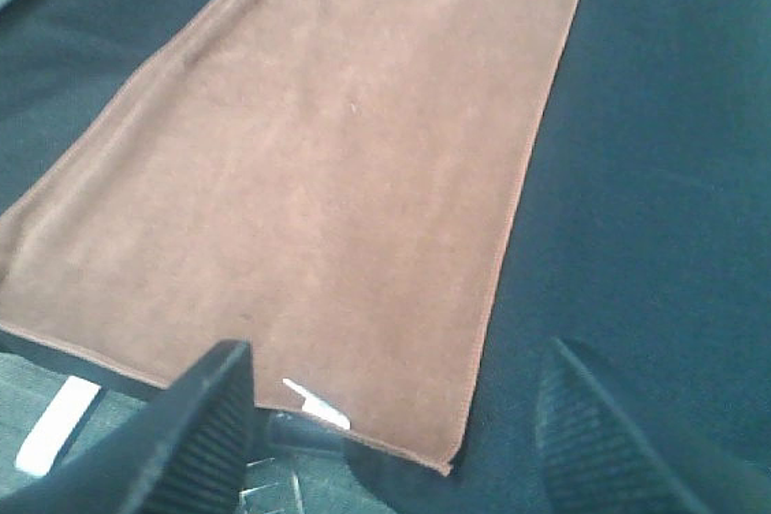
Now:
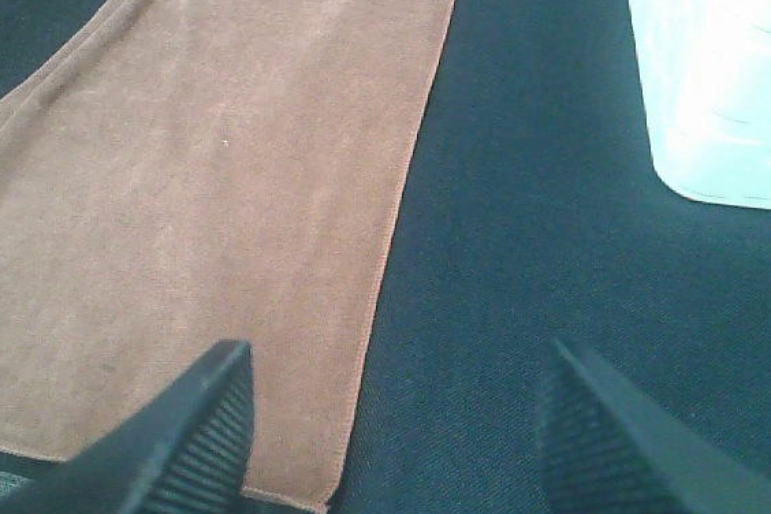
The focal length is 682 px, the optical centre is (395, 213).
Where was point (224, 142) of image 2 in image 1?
[353, 108]
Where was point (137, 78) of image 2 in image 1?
[271, 42]
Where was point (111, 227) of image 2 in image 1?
[248, 185]
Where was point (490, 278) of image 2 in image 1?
[617, 255]
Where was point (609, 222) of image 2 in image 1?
[749, 203]
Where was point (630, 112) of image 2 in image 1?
out of view
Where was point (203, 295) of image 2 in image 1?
[331, 255]
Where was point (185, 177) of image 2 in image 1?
[315, 139]
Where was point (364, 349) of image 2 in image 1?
[486, 317]
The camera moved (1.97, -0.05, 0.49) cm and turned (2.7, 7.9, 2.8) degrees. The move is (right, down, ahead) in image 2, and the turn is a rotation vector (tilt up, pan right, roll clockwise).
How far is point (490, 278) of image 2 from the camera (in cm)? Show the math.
Match in image 1: (617, 255)
Lens distortion: small
Without the rotation = (617, 255) rotated by (-2.7, -7.9, -2.8) degrees = (520, 277)
Parallax in x = 520 − 490 = 30 px
Pixels from centre = 520 − 395 = 125 px
Depth = (focal length × move right − pixels from centre × move ahead) ÷ parallax = (682 × 1.97 − 125 × 0.49) ÷ 30 = (1343.54 − 61.25) ÷ 30 = 1282.29 ÷ 30 = 42.7 cm
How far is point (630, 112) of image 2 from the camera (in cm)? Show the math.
Match in image 1: out of view, so can't triangulate
Depth ≈ 53.0 cm
